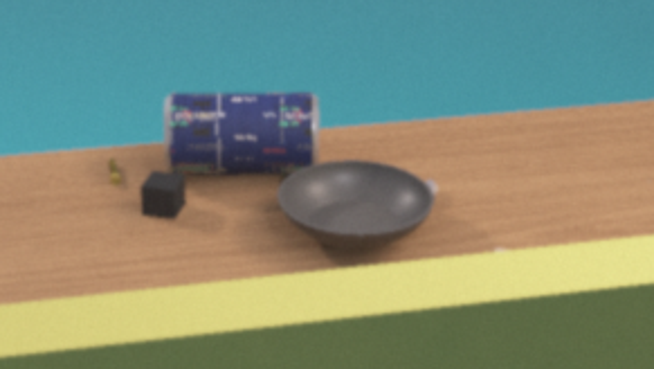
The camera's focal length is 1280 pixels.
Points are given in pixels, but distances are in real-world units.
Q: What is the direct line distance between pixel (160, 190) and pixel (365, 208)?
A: 6.2 inches.
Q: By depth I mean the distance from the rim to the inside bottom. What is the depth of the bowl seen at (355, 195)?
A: 0.9 inches.
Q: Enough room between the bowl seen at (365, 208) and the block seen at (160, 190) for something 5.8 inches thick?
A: No.
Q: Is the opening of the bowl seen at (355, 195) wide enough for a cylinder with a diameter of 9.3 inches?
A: No.
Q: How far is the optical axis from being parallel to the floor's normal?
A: 62°.
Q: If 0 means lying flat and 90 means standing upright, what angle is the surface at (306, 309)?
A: 1°.
